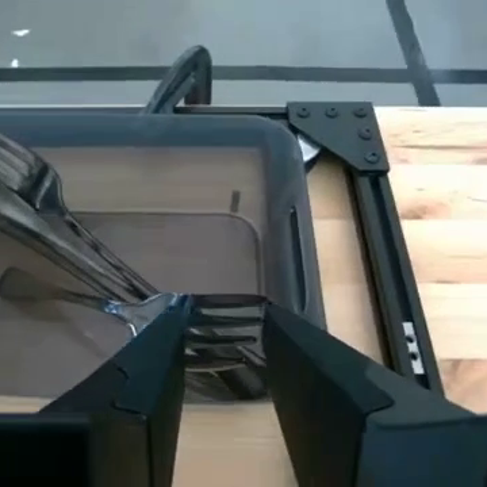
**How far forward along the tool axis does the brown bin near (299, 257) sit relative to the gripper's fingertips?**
About 13.9 cm, forward only.

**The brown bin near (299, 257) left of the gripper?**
nope

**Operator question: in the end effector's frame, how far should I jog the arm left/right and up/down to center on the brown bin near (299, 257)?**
It's 5.4 cm to the right and 4.0 cm down.

